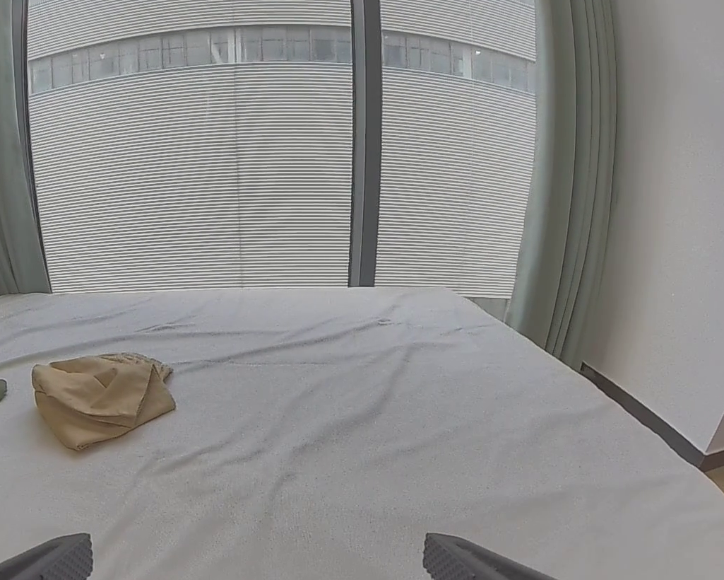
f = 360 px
Prompt: How much more remote from the camera is pixel (x=143, y=148) than pixel (x=496, y=421)?
Response: 64.4 cm.

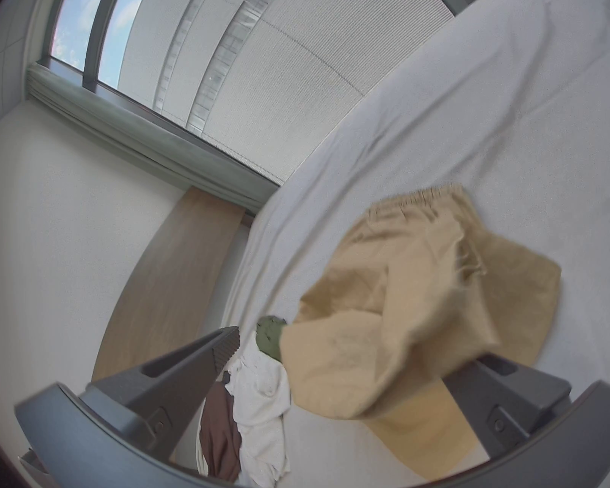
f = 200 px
Prompt: How much more remote from the camera is pixel (x=245, y=148) than pixel (x=230, y=303)?
Response: 19.8 cm.

